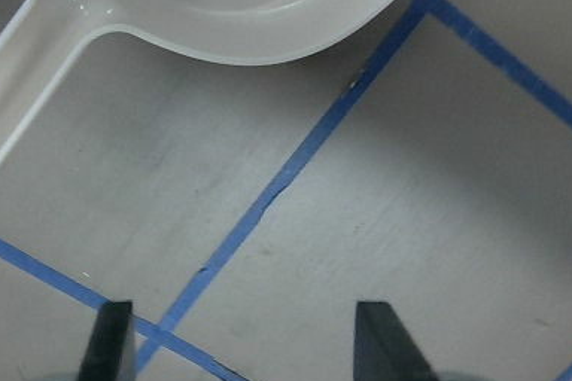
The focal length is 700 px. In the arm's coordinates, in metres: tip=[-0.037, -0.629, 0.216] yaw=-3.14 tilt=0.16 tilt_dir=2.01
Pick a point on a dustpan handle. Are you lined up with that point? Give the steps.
Dustpan handle: pixel (2, 95)
Spot straight below the gripper: (200, 91)
Offset right in the picture ≈ -0.087 m
Offset up in the picture ≈ 0.016 m
Picture right, in the arm's axes = (cos(yaw), sin(yaw)) = (cos(-3.14), sin(-3.14)) = (-1.000, -0.002)
Picture up, in the arm's axes = (-sin(yaw), cos(yaw)) = (0.002, -1.000)
Move = offset right × picture right + offset up × picture up = -0.087 × (-1.000, -0.002) + 0.016 × (0.002, -1.000) = (0.087, -0.016) m
New position = tip + move = (-0.037, -0.629) + (0.087, -0.016) = (0.050, -0.645) m
Distance to move = √(0.087² + (-0.016)²) = 0.088 m
Lined up (within 0.02 m)? 0.088 ≥ 0.02, so no
